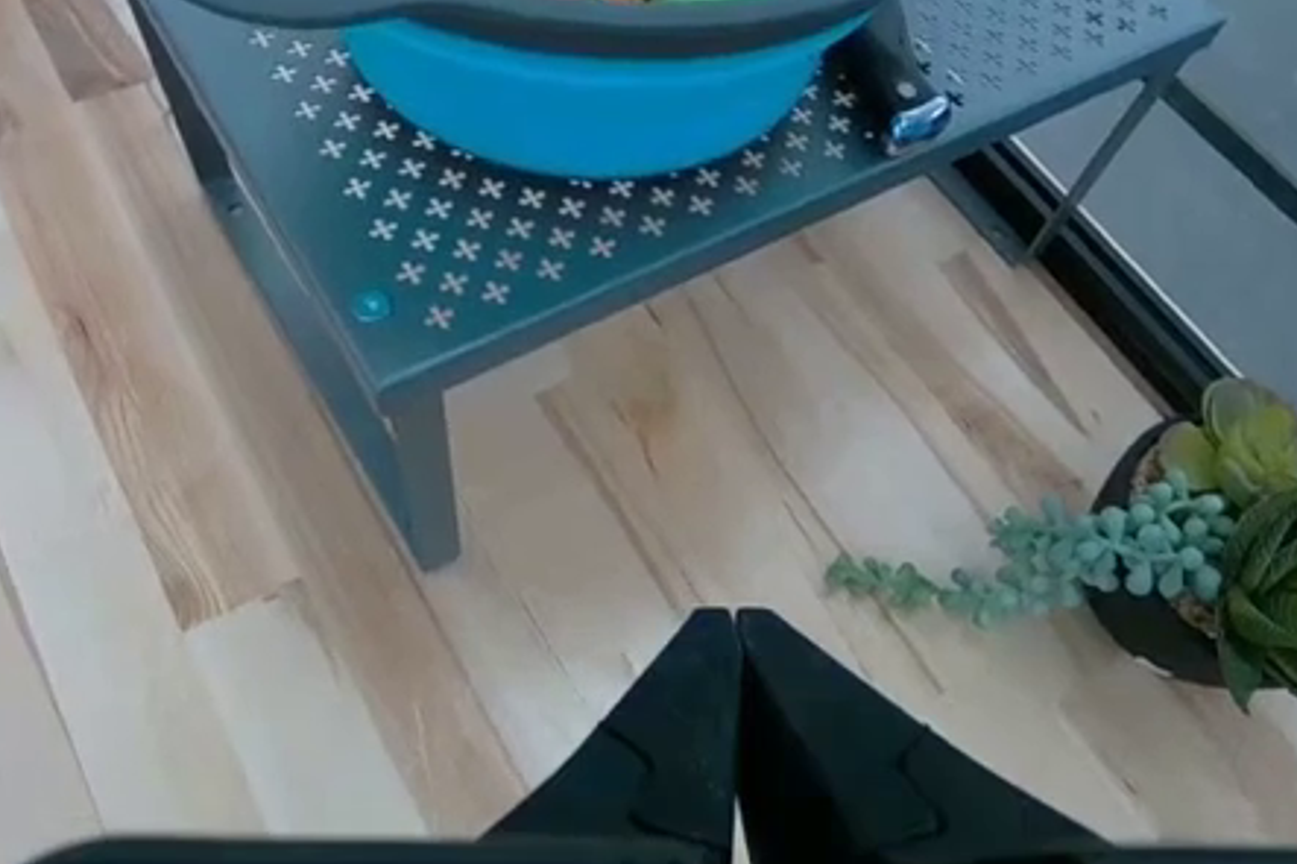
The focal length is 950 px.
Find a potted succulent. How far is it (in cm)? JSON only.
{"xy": [1239, 572], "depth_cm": 30.1}
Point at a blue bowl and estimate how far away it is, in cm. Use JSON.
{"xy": [563, 115], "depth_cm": 22.1}
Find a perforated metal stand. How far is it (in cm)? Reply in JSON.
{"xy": [431, 259], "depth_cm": 24.8}
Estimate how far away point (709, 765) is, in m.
0.068
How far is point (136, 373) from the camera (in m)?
0.374
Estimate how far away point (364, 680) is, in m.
0.332
